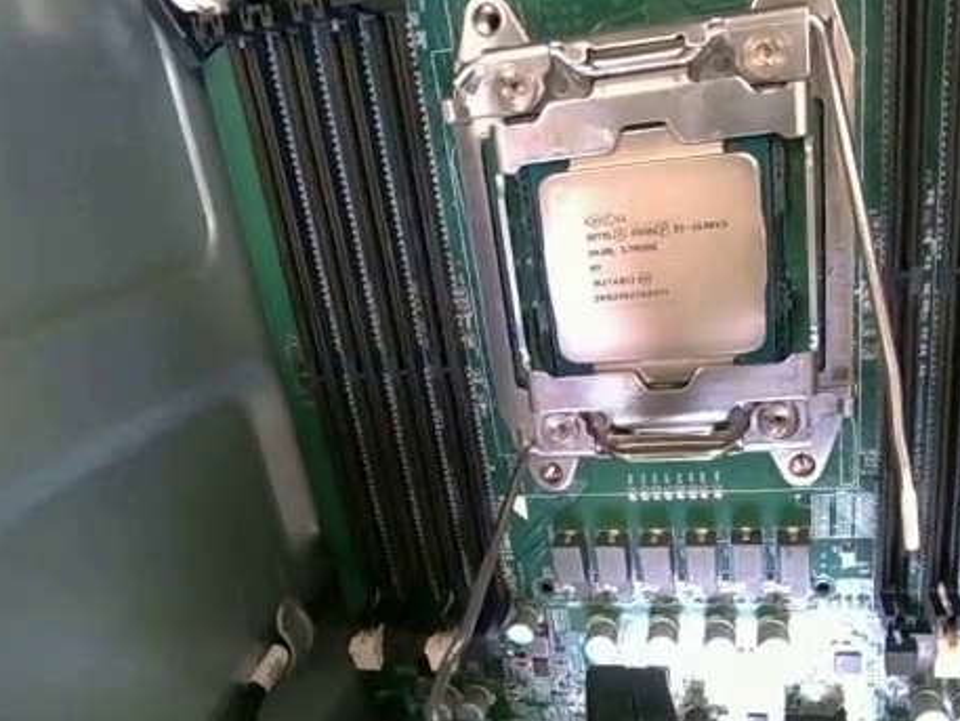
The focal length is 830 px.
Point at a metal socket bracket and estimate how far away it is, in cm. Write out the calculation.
Position in the image: (736, 74)
Opposite edges: (648, 28), (655, 459)
Apparent size = √((655 − 648)² + (459 − 28)²) = 431 px
Real size ≈ 8.4 cm
Depth = focal length × real size / apparent size = 830 × 8.4 / 431 = 16.2 cm
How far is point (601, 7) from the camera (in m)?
0.153
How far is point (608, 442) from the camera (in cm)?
18.6
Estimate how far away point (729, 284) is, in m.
0.161
